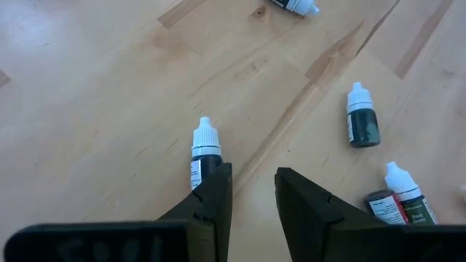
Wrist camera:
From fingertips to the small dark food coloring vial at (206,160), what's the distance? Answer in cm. 3.5
